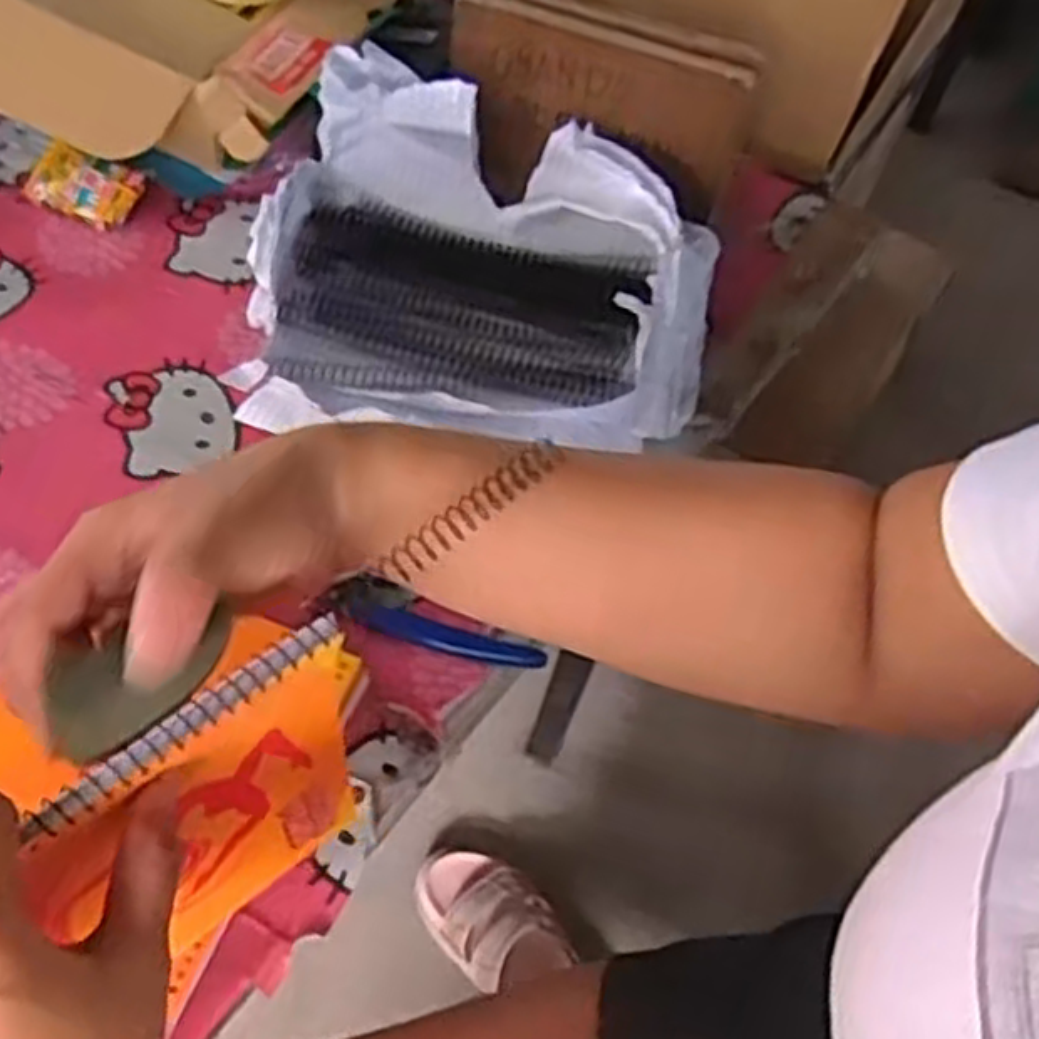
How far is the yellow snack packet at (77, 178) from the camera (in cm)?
74.3
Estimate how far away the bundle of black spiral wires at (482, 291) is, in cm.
68.7
